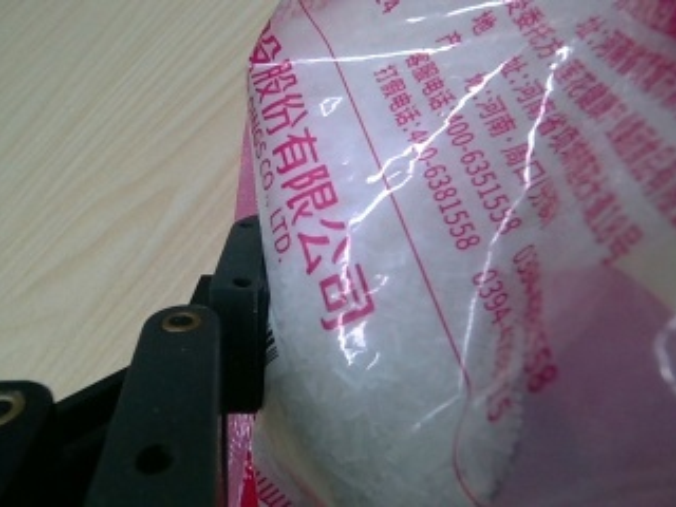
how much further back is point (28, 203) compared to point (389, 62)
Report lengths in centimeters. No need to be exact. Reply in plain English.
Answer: Close to 11 cm.
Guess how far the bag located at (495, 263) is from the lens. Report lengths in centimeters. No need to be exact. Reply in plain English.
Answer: It's 6 cm away.
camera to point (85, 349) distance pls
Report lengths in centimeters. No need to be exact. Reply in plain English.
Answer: About 14 cm from the camera.
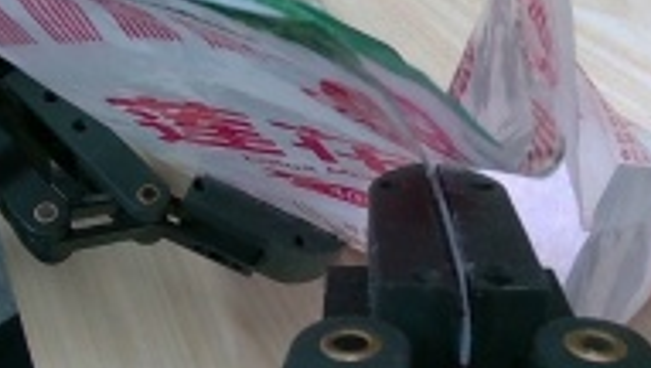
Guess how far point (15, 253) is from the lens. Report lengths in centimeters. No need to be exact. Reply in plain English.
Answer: It's 29 cm away.
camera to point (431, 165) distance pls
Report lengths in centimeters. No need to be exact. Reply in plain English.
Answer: About 12 cm from the camera.
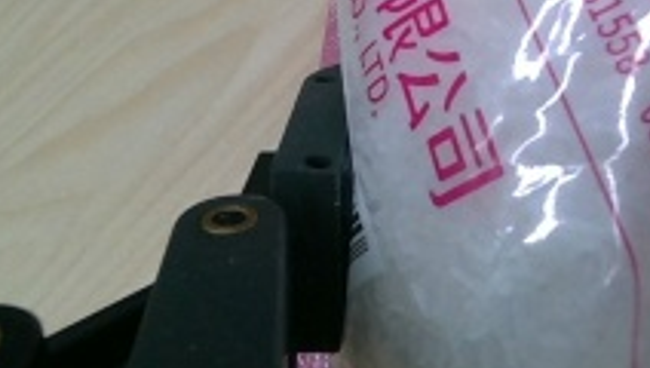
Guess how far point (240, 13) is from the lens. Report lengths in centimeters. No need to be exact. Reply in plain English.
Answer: It's 17 cm away.
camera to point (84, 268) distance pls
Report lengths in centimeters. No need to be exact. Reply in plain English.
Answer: About 16 cm from the camera.
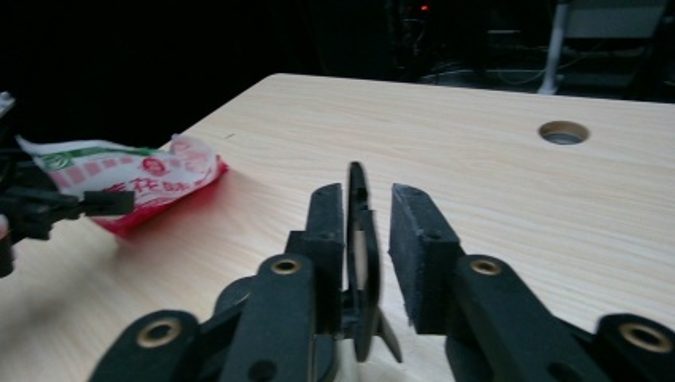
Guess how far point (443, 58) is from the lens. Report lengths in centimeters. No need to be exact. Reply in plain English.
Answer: It's 188 cm away.
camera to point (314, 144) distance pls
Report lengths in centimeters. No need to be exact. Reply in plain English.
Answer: About 48 cm from the camera.
